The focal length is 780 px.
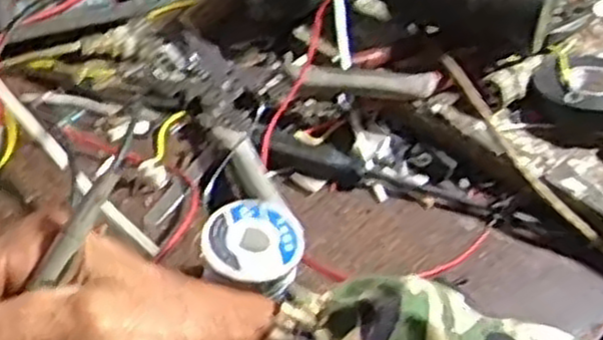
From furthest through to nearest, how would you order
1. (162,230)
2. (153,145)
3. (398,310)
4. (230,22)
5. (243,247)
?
(230,22), (153,145), (162,230), (243,247), (398,310)

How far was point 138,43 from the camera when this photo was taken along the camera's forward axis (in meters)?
0.562

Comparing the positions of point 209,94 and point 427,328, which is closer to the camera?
point 427,328

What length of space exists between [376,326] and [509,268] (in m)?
0.195

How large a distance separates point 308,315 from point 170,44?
12.02 inches

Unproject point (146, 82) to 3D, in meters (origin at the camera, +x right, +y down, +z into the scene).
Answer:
(-0.109, -0.061, 0.548)

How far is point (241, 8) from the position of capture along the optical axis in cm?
62.8

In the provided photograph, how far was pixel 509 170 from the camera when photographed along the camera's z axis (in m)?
0.496

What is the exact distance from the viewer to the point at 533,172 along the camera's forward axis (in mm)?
496

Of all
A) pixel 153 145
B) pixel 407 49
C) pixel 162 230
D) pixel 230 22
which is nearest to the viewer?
pixel 162 230

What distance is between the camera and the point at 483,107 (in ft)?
1.679

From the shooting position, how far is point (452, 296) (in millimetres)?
369

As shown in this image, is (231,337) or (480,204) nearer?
(231,337)

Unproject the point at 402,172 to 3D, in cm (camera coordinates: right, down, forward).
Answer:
(6.6, 0.1, 51.9)

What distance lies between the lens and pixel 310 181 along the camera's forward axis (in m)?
0.502

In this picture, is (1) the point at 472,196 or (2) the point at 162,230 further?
(1) the point at 472,196

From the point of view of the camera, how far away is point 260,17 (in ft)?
2.051

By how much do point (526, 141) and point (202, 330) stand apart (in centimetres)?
29.2

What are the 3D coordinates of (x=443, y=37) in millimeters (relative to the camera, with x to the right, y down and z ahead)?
(98, -91, 548)

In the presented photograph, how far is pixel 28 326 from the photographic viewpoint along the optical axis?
10.62 inches

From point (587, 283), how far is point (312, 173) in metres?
0.182

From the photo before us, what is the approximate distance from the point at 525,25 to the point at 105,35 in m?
0.285
